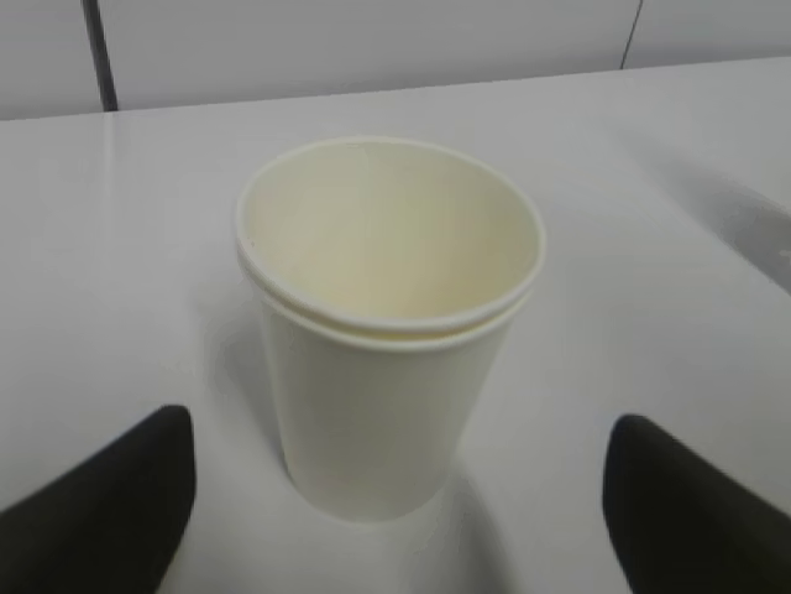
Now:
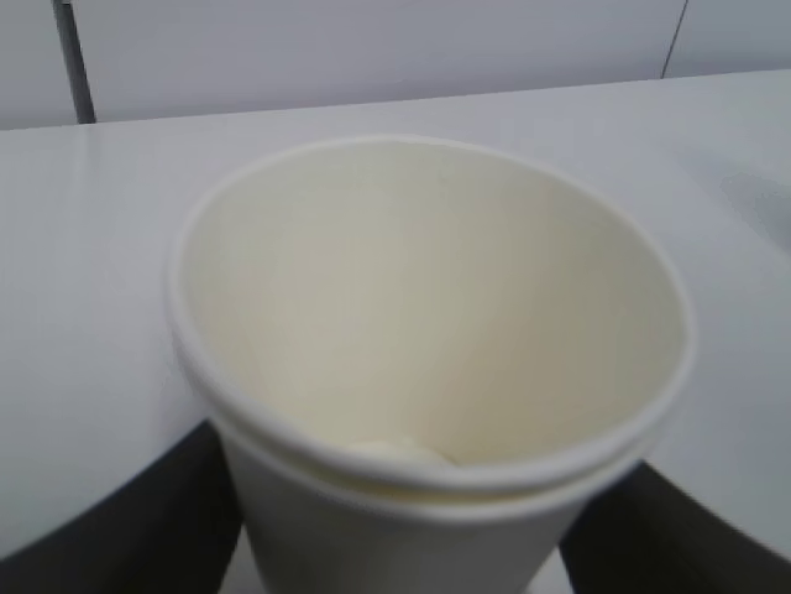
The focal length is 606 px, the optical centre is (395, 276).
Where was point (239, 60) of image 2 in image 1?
[243, 54]
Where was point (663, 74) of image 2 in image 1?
[625, 64]
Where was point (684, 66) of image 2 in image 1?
[645, 56]
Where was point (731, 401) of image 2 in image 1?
[634, 336]
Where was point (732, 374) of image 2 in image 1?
[638, 316]
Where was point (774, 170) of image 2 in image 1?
[708, 152]
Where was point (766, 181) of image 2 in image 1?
[699, 162]
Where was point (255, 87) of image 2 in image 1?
[257, 78]
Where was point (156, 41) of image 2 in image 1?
[172, 38]
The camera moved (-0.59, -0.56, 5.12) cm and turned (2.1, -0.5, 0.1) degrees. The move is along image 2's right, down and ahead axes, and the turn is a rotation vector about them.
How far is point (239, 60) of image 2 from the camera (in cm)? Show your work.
Same point in image 1: (243, 54)
Lens distortion: small
With the camera's turn undone = (243, 54) rotated by (-2.1, 0.5, -0.1) degrees = (250, 80)
Parallax in y = 80 - 60 = 20 px
Pixels from centre = 80 - 276 = -196 px
Depth = (focal length * move down - pixels from centre * move ahead) / parallax = (606 * (-0.56) - (-196) * 5.12) / 20 = (-339.36 - (-1003.52)) / 20 = 664.16 / 20 = 33.2 cm
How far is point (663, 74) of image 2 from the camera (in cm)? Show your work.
Same point in image 1: (625, 64)
Lens distortion: small
With the camera's turn undone = (625, 64) rotated by (-2.1, 0.5, -0.1) degrees = (628, 88)
Parallax in x = 628 - 663 = -35 px
Pixels from centre = 628 - 395 = 233 px
Depth = (focal length * move right - pixels from centre * move ahead) / parallax = (606 * (-0.59) - 233 * 5.12) / (-35) = (-357.54 - 1192.96) / (-35) = -1550.5 / (-35) = 44.3 cm
